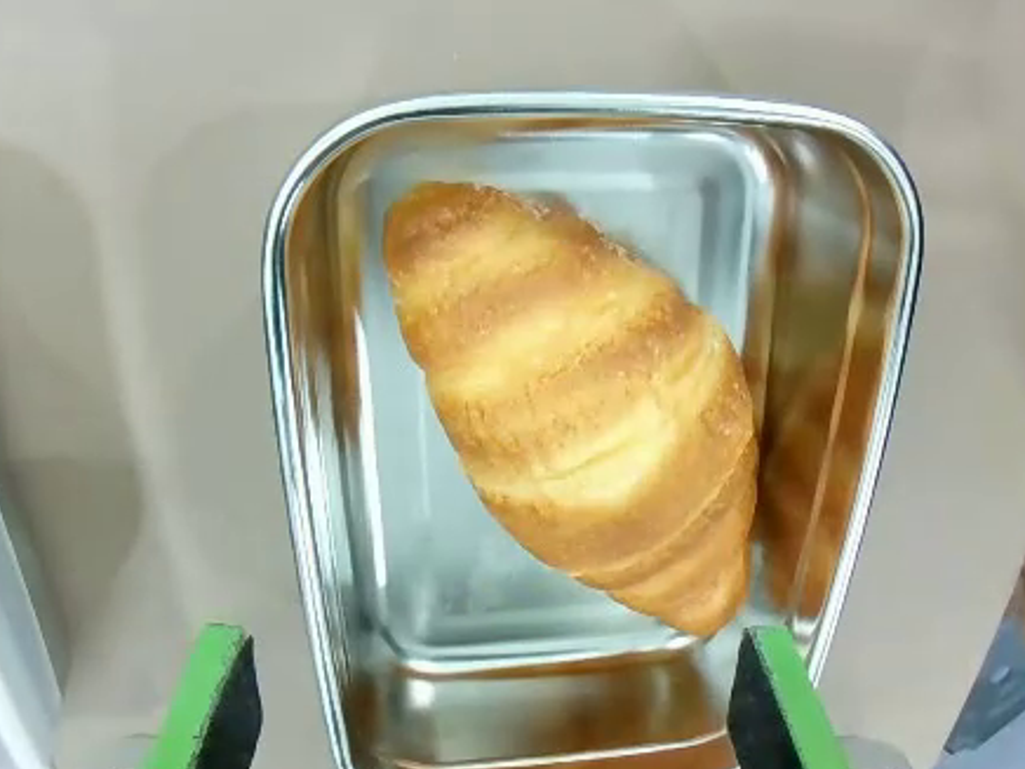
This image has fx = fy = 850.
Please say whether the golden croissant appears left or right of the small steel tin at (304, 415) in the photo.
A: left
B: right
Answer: B
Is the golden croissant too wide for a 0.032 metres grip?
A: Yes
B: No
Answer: A
